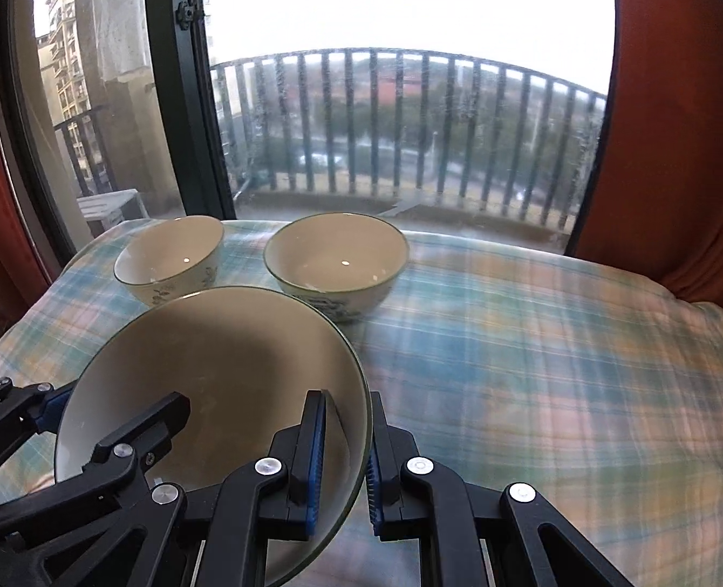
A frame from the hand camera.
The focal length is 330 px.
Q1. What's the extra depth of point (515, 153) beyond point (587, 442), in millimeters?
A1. approx. 266 mm

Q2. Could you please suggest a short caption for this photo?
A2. Robot grippers at a table by a window

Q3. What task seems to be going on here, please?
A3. Picking up or moving a bowl

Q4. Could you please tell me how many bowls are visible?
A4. Three

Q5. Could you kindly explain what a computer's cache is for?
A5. A cache keeps frequently used data close at hand so it can be accessed more quickly.

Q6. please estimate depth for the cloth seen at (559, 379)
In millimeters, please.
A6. approx. 258 mm

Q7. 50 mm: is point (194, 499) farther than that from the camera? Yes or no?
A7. yes

